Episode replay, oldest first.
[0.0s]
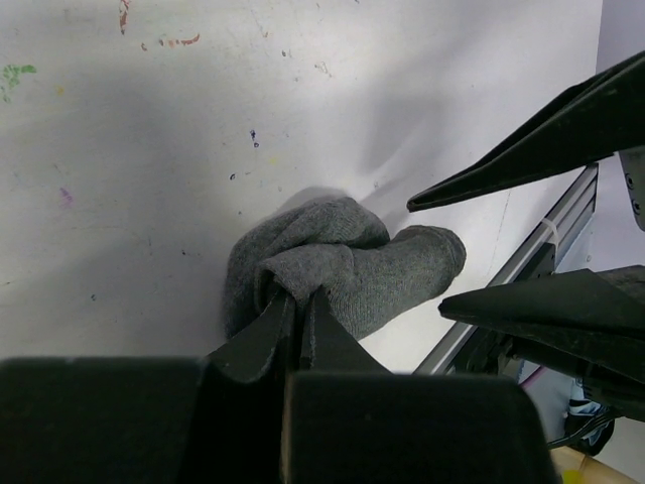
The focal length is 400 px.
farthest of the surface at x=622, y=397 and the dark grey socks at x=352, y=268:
surface at x=622, y=397
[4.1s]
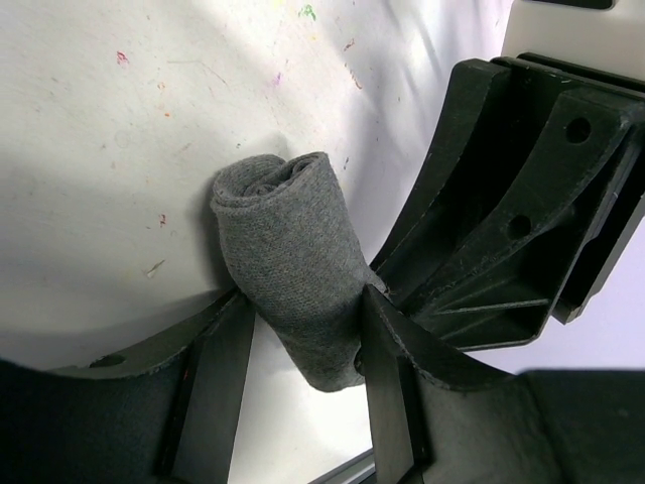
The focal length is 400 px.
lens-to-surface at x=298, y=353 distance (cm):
14.2
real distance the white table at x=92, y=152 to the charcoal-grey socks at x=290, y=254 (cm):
5.7
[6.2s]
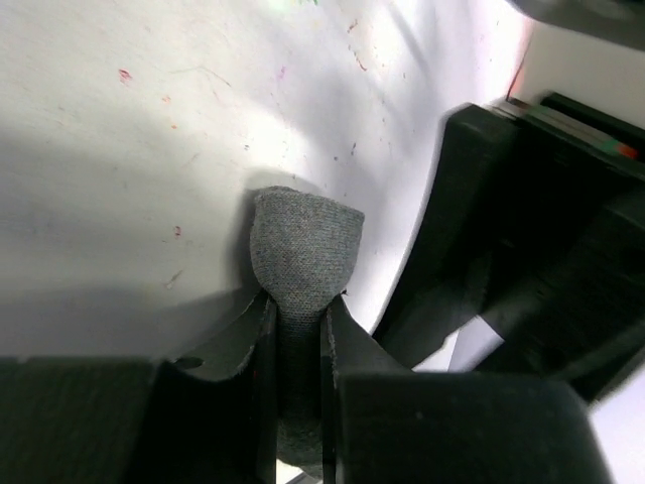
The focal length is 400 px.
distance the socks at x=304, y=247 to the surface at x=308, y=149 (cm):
5.7
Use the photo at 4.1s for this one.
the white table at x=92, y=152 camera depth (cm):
9.3
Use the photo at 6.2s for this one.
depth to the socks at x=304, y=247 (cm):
11.8
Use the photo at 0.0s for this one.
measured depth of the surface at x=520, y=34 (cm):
27.7
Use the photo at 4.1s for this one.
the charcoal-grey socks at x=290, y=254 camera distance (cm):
11.7
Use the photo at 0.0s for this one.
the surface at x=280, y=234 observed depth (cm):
15.0
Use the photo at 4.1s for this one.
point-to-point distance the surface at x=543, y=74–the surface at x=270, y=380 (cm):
16.3
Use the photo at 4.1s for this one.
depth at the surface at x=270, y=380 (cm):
18.1
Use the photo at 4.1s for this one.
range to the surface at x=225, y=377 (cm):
10.6
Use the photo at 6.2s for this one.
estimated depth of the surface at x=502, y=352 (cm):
11.0
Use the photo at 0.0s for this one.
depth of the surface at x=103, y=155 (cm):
10.8
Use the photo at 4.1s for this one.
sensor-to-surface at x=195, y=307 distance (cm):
13.2
